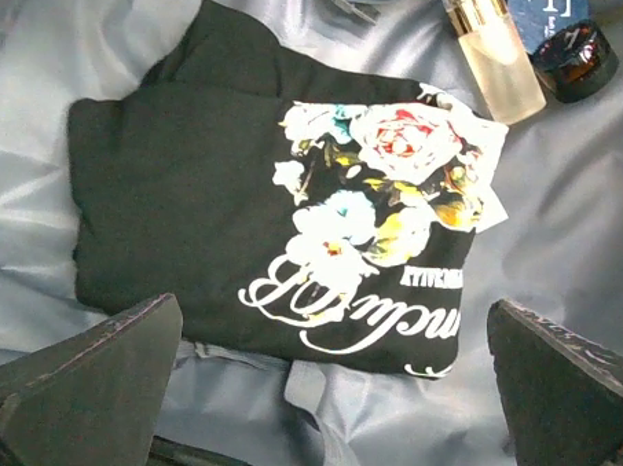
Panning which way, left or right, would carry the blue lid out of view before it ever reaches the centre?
left
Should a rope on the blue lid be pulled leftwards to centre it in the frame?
yes
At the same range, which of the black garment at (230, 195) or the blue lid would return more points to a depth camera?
the black garment
